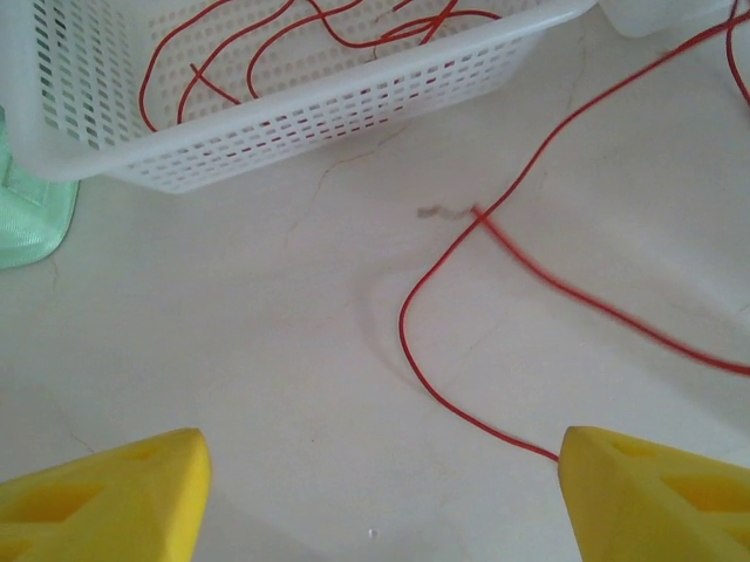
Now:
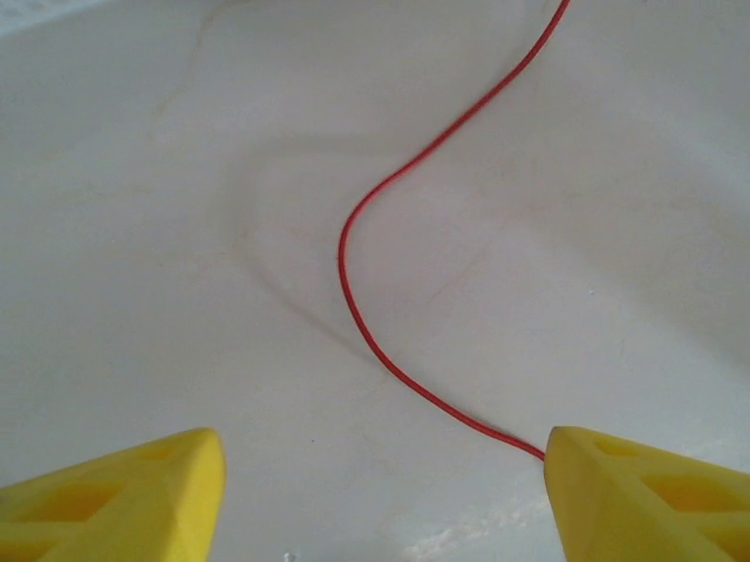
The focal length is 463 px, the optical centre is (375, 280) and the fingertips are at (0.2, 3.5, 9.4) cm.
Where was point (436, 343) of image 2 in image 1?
[470, 380]
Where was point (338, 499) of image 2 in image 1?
[404, 490]
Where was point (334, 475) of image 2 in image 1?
[402, 473]
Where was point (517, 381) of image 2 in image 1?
[532, 405]
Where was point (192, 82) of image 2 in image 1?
[314, 210]
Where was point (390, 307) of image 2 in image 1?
[436, 357]
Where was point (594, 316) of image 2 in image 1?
[586, 361]
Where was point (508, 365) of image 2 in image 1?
[525, 395]
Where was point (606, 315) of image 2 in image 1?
[595, 360]
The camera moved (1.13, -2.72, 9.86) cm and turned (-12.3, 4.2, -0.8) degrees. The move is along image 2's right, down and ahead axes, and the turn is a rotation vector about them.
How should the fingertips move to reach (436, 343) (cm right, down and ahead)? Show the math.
Match in image 1: (470, 380)
Lens distortion: small
Without the rotation = (470, 380) rotated by (12.3, -4.2, 0.8) degrees = (433, 280)
Shift in y = 280 - 343 = -63 px
Pixels from centre = 280 - 280 = 0 px
Depth = (focal length × move down - pixels from centre × move ahead) / shift = (463 × (-2.72) - 0 × 9.86) / (-63) = (-1259.36 - 0) / (-63) = -1259.36 / (-63) = 20.0 cm
Right of the camera = (x - centre x) × depth / focal length = (436 - 375) × 20.0 / 463 = 2.6 cm
Down from the camera = (y - centre y) × depth / focal length = (343 - 280) × 20.0 / 463 = 2.7 cm
From the fingertips = (right, down, depth) - fingertips = (2.6, 2.7, 20.0) - (0.2, 3.5, 9.4) = (2.4, -0.8, 10.6) cm
Between the fingers? no
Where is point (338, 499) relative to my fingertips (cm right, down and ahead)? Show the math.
Match in image 1: (404, 490)
Lens distortion: small
Without the rotation = (404, 490) rotated by (12.3, -4.2, 0.8) degrees = (367, 379)
Shift in y = 379 - 499 = -120 px
Pixels from centre = 379 - 280 = 99 px
Depth = (focal length × move down - pixels from centre × move ahead) / shift = (463 × (-2.72) - 99 × 9.86) / (-120) = (-1259.36 - 976.14) / (-120) = -2235.5 / (-120) = 18.6 cm
Right of the camera = (x - centre x) × depth / focal length = (338 - 375) × 18.6 / 463 = -1.5 cm
Down from the camera = (y - centre y) × depth / focal length = (499 - 280) × 18.6 / 463 = 8.8 cm
From the fingertips = (right, down, depth) - fingertips = (-1.5, 8.8, 18.6) - (0.2, 3.5, 9.4) = (-1.7, 5.3, 9.2) cm
Between the fingers? no
